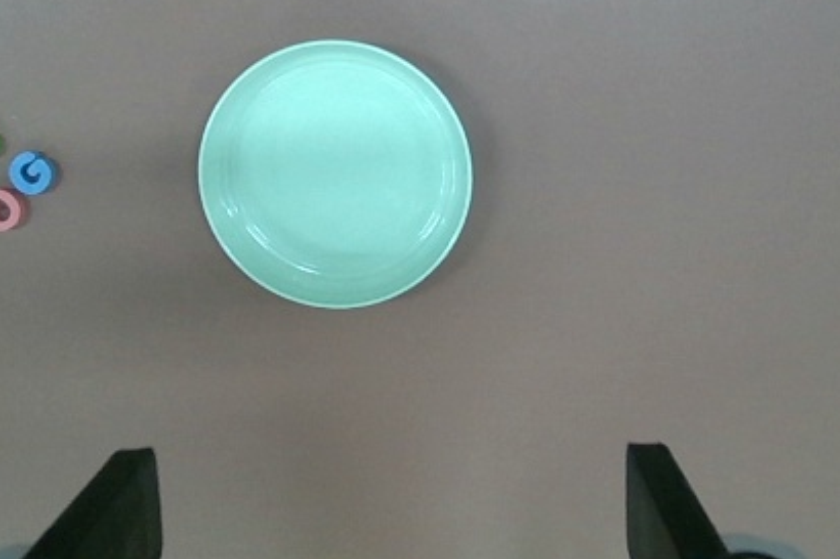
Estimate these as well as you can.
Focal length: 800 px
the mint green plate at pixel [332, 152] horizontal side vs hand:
Left.
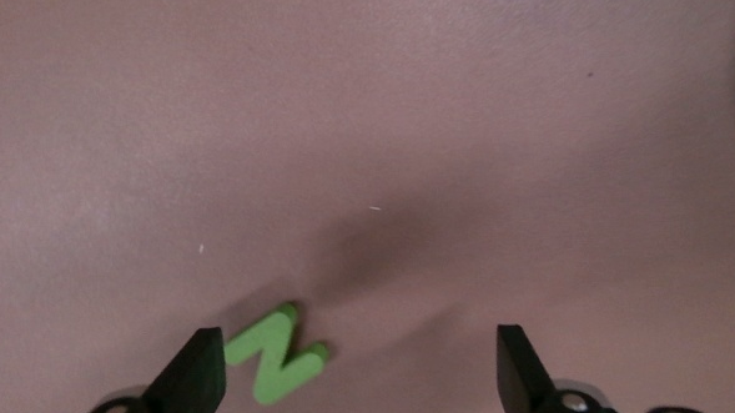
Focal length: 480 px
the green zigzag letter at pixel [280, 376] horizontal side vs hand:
Left.
